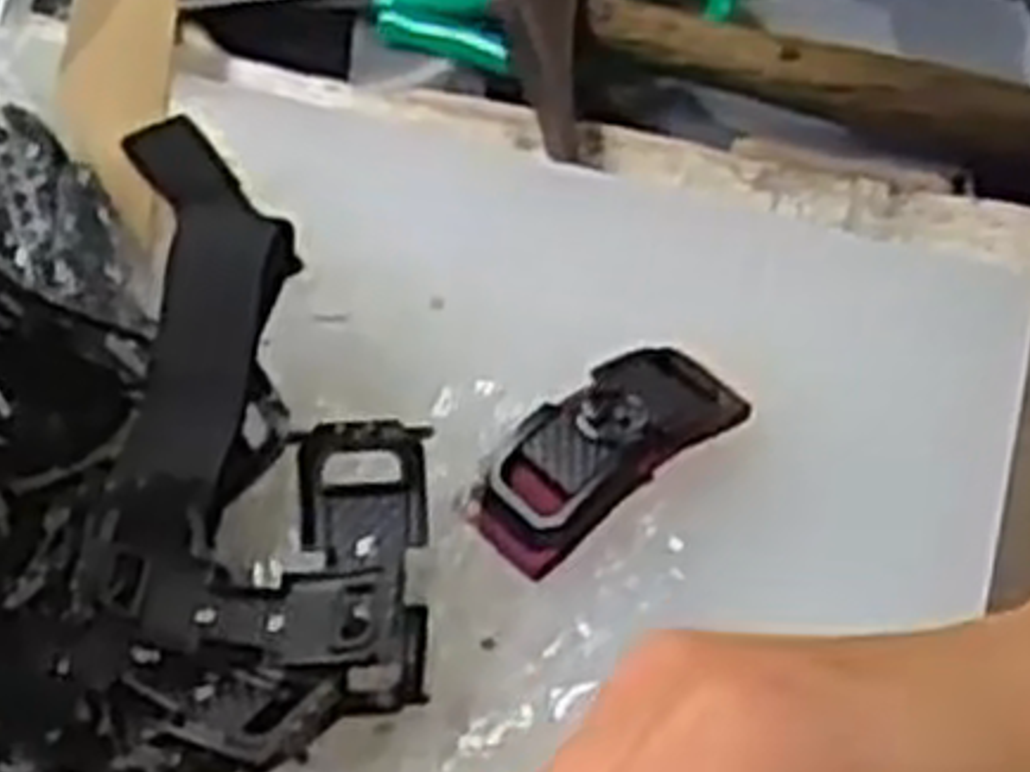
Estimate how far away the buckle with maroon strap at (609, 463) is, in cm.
39.7
